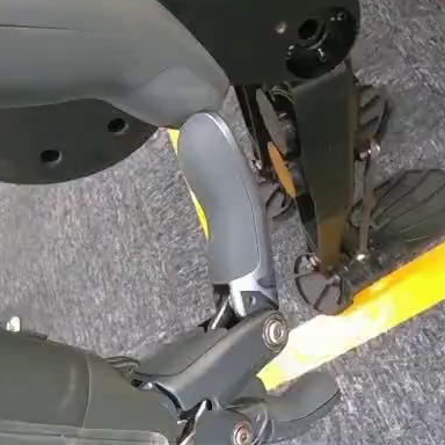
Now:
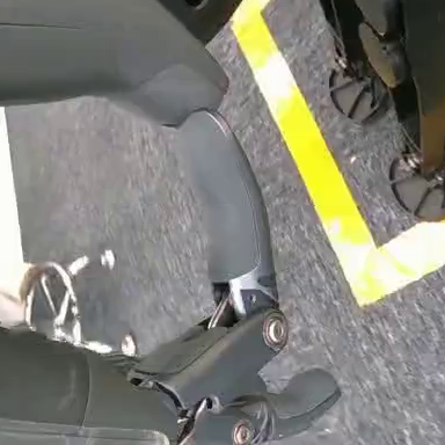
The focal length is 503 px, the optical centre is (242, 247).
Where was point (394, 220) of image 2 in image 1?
[296, 311]
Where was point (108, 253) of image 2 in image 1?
[14, 319]
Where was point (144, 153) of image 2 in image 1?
[65, 221]
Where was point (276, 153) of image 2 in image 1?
[193, 238]
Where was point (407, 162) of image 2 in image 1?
[308, 260]
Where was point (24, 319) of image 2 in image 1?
out of view
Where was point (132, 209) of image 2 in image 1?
[46, 277]
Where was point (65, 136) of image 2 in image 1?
out of view
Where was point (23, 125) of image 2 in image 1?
out of view
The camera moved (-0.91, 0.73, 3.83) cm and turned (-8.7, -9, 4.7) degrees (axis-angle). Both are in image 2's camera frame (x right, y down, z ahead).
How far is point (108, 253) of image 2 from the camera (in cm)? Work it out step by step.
In image 1: (14, 319)
Lens distortion: small
With the camera's turn undone = (14, 319) rotated by (8.7, 9, -4.7) degrees = (109, 254)
Shift in x = 109 - 108 = 1 px, too small to triangulate
Estimated depth ≈ 116.8 cm
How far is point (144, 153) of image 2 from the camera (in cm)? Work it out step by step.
In image 1: (65, 221)
Lens distortion: small
With the camera's turn undone = (65, 221) rotated by (8.7, 9, -4.7) degrees = (143, 157)
Shift in y = 157 - 153 = 4 px, too small to triangulate
Estimated depth ≈ 109.3 cm
